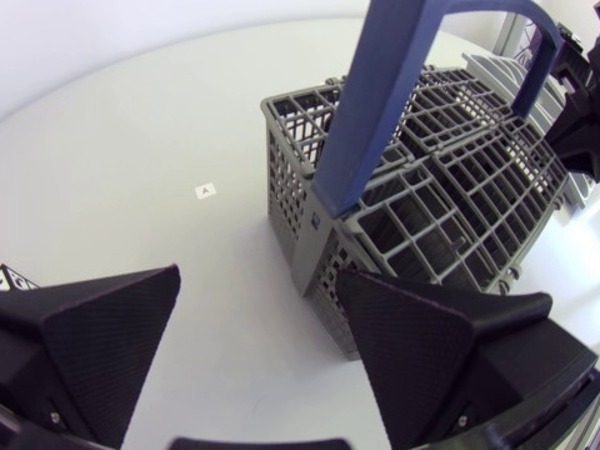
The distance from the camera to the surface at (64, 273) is 19.3 centimeters.
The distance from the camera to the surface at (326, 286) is 16.9 centimeters.
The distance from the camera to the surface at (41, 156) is 25.6 centimeters.
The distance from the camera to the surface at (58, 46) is 28.7 centimeters.
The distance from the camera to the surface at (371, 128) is 7.8 centimeters.
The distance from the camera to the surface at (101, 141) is 27.7 centimeters.
